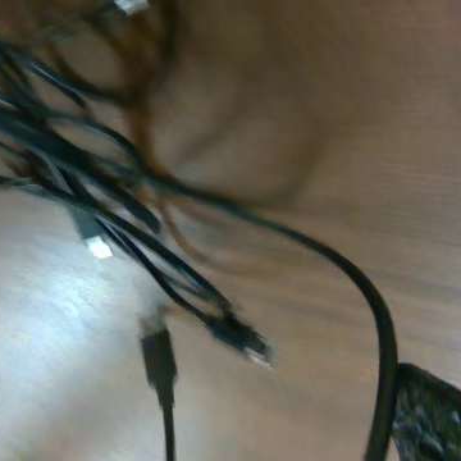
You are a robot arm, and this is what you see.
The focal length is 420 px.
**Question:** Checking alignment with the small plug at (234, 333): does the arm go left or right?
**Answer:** right

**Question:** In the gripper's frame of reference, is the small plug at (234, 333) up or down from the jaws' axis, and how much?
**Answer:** 54 mm down

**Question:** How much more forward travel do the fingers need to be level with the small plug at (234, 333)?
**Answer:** 85 mm

